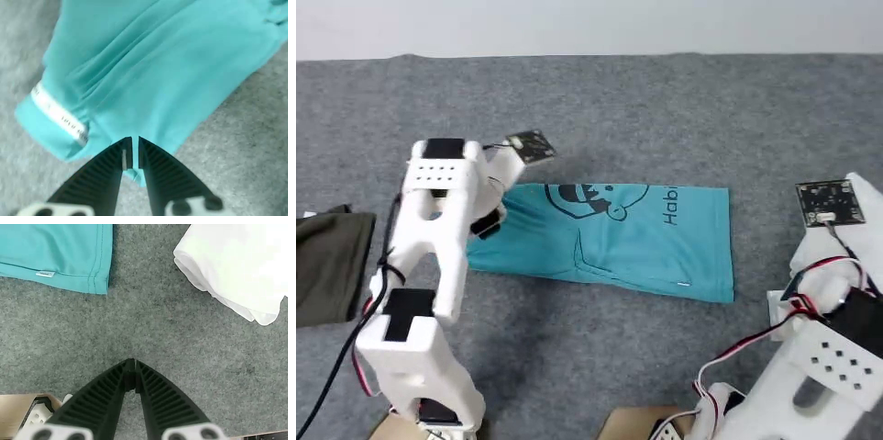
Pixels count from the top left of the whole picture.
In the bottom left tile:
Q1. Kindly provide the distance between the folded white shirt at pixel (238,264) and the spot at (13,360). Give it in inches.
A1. They're about 10.6 inches apart.

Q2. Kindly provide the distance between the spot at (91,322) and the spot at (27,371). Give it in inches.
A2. They're about 3.5 inches apart.

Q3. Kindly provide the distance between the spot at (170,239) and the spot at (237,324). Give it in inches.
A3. They're about 5.4 inches apart.

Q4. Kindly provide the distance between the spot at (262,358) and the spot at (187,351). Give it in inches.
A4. They're about 4.4 inches apart.

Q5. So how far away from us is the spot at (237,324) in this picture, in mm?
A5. Somewhere near 269 millimeters.

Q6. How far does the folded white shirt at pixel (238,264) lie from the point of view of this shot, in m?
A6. Estimated at 0.222 meters.

